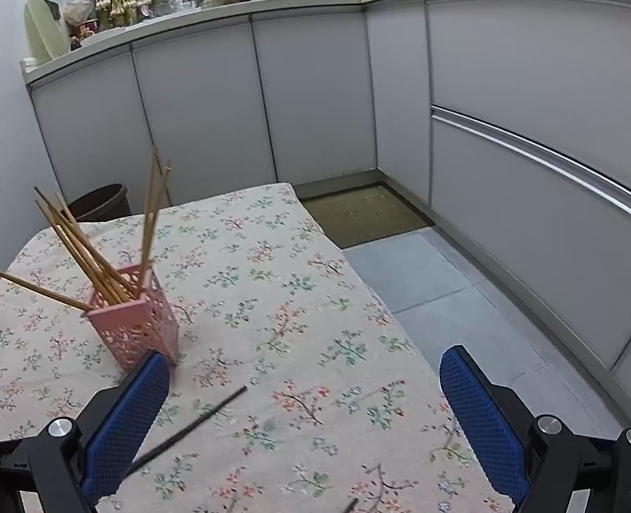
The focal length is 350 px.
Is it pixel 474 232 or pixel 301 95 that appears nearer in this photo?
pixel 474 232

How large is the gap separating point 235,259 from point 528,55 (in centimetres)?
63.3

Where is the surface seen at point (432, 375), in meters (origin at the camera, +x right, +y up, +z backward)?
(0.110, -0.111, -0.303)

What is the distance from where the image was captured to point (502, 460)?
65 millimetres

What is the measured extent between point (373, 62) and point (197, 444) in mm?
1204

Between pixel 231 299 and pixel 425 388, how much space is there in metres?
0.258

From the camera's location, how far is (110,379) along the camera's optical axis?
0.336 m

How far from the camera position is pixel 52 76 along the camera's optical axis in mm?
784

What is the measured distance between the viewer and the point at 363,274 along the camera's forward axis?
0.935 m

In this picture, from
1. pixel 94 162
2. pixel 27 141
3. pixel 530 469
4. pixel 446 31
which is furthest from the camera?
pixel 94 162

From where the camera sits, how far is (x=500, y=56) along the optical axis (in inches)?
21.63

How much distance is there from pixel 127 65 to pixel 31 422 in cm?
102.5

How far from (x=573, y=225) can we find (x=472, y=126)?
34.1 centimetres

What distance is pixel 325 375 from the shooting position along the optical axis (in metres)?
0.321

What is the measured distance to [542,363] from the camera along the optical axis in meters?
0.608

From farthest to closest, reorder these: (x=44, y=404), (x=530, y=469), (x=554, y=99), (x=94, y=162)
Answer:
(x=94, y=162) → (x=554, y=99) → (x=44, y=404) → (x=530, y=469)

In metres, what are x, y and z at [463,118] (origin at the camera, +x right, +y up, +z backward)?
(0.356, 0.329, -0.745)

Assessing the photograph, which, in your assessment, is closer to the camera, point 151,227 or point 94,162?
point 151,227

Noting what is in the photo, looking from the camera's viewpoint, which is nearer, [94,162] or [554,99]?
[554,99]

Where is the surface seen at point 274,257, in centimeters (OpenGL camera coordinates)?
(-5.9, -0.1, -49.8)

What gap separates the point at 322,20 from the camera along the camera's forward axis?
973mm

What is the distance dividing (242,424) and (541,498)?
0.283 meters

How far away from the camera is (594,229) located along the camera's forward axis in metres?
0.465
